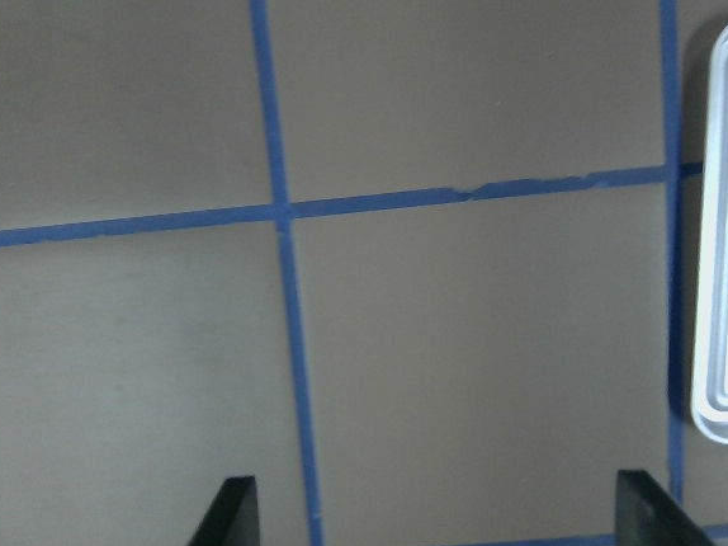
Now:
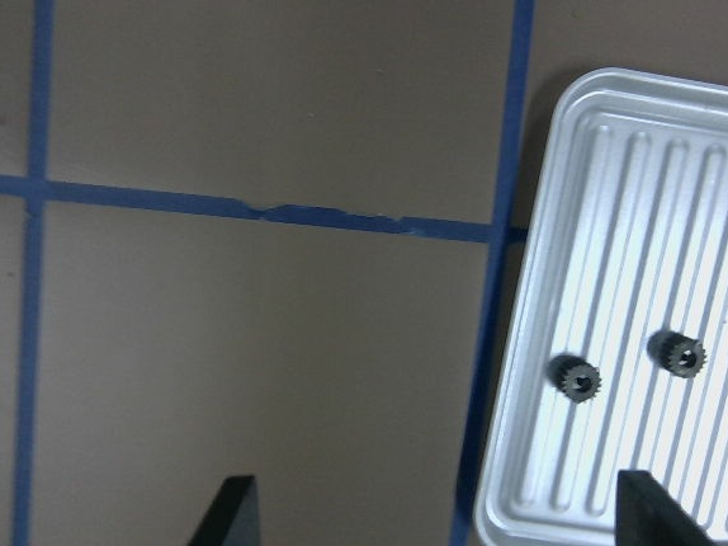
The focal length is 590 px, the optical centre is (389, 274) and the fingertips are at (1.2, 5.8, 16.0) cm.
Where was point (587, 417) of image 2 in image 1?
out of view
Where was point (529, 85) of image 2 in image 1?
[681, 39]
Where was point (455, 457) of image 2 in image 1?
[663, 368]
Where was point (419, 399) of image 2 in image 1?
[625, 326]
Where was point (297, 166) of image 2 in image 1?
[492, 149]
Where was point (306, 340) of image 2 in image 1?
[521, 296]
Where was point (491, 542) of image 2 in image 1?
[709, 433]
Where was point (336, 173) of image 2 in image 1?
[526, 148]
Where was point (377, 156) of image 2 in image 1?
[558, 127]
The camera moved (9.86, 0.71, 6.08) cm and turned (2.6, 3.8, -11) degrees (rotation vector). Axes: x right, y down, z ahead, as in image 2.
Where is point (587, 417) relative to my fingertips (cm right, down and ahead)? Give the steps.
In image 1: out of view, so can't triangulate
Depth by eye ≈ 32.4 cm
Right of the camera = (x - centre x) * depth / focal length = (587 - 389) * 32.4 / 590 = 10.9 cm
Down from the camera = (y - centre y) * depth / focal length = (417 - 274) * 32.4 / 590 = 7.9 cm
Offset = (right, down, depth) - fingertips = (10.9, 7.9, 32.4) - (1.2, 5.8, 16.0) = (9.7, 2.1, 16.4) cm
Between the fingers? no
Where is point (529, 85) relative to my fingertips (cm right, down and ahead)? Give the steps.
In image 1: (681, 39)
Lens distortion: small
Corrected for the turn = (681, 39) rotated by (-2.6, -3.8, 11) degrees = (665, 129)
Disparity in x = 665 - 529 = 136 px
Pixels from centre = 665 - 389 = 276 px
Depth = (focal length * move right - pixels from centre * move ahead) / disparity = (590 * 9.86 - 276 * 6.08) / 136 = (5817.4 - 1678.08) / 136 = 4139.32 / 136 = 30.4 cm
Right of the camera = (x - centre x) * depth / focal length = (529 - 389) * 30.4 / 590 = 7.2 cm
Down from the camera = (y - centre y) * depth / focal length = (85 - 274) * 30.4 / 590 = -9.7 cm
Offset = (right, down, depth) - fingertips = (7.2, -9.7, 30.4) - (1.2, 5.8, 16.0) = (6.0, -15.5, 14.4) cm
Between the fingers? no
